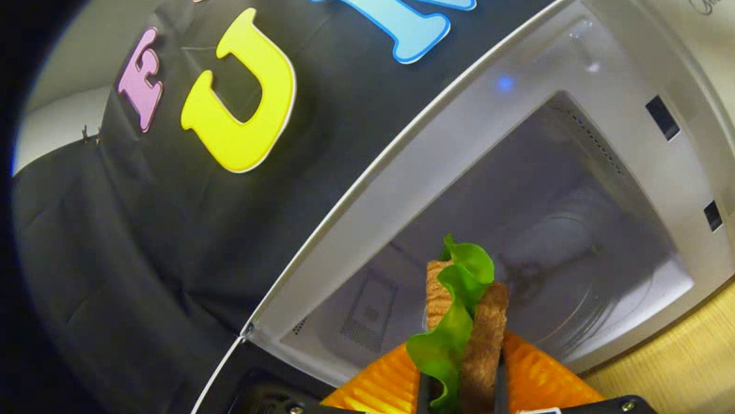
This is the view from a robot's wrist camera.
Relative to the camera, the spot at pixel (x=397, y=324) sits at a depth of 11.5 inches.
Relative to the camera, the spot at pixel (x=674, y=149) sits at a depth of 3.0 inches.
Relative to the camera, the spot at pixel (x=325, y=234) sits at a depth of 5.7 inches.
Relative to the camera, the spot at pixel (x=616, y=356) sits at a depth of 6.0 inches.
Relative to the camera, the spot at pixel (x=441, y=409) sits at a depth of 3.3 inches.
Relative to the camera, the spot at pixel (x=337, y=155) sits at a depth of 20.2 inches.
